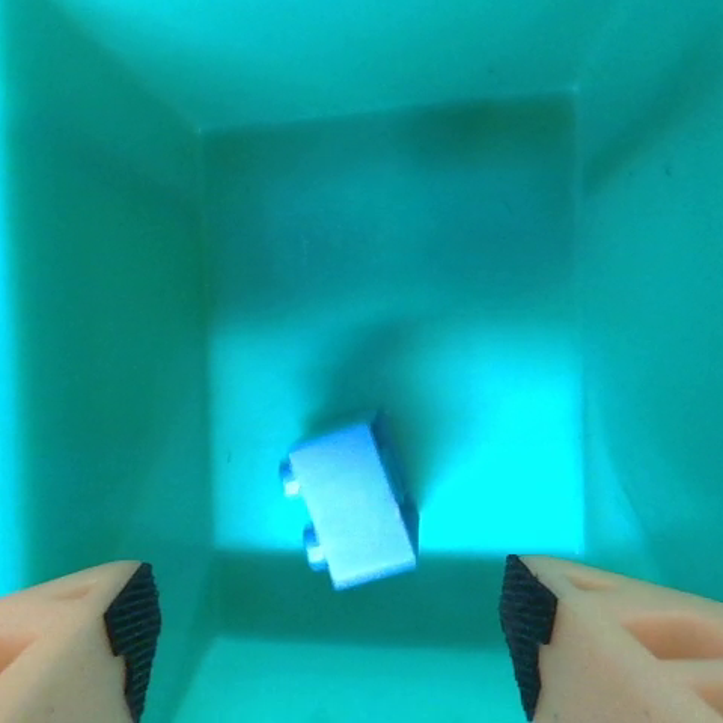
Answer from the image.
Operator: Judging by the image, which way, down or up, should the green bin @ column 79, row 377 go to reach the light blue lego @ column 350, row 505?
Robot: down
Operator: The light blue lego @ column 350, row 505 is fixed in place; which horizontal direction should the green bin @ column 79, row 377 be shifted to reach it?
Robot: right
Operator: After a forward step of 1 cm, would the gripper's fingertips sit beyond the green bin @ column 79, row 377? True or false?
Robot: False.
